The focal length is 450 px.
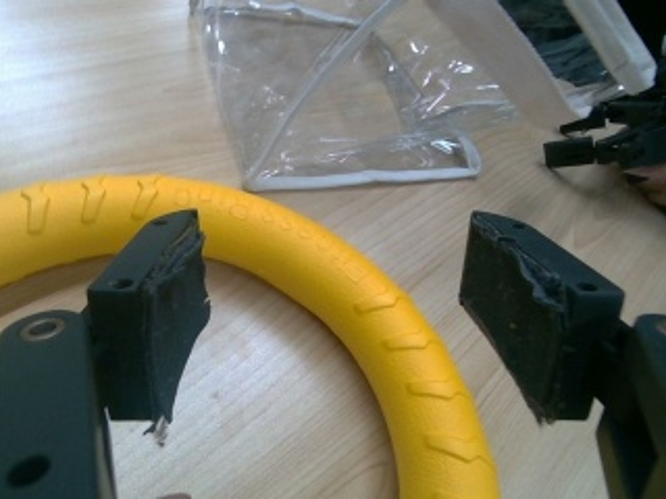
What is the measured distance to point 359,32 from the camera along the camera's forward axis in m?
0.260

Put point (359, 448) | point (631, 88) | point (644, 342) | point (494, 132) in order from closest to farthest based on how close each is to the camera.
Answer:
point (644, 342) → point (359, 448) → point (631, 88) → point (494, 132)

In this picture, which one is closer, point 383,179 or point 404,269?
point 404,269

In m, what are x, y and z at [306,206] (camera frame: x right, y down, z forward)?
(-0.018, -0.029, 0.309)

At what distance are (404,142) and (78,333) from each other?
356 millimetres

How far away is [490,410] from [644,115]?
12.02 inches

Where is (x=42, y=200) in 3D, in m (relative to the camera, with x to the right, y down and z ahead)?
(-0.137, -0.023, 0.203)

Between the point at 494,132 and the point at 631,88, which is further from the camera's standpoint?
the point at 494,132

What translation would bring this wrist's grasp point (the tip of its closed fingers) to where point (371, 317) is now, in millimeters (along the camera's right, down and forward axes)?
(15, 25, 104)

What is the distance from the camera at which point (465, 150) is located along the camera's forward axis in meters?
0.414

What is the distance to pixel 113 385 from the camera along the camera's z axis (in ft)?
0.248

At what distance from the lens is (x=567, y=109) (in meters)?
0.275

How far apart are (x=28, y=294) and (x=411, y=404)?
0.188 metres

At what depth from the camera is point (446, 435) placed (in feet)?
0.620

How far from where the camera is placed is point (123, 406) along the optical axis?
0.077m

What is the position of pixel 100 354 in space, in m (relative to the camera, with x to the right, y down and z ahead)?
(-0.039, 0.018, 0.073)

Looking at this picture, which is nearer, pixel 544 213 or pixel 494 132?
pixel 544 213

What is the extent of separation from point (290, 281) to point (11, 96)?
231 millimetres

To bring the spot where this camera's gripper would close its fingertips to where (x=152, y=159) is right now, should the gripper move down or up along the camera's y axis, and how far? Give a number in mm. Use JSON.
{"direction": "up", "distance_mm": 68}

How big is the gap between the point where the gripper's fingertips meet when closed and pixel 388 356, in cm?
10.7

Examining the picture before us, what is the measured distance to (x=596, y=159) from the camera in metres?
0.408

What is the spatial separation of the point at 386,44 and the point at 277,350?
0.389 metres

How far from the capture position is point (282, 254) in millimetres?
232

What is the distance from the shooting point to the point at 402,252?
0.310 m

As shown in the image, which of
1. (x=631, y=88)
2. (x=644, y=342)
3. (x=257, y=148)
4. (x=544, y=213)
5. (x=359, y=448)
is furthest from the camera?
(x=544, y=213)

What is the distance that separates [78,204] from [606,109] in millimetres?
454

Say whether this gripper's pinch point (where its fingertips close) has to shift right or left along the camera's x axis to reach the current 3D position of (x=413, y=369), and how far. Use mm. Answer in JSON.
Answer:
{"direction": "right", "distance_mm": 33}
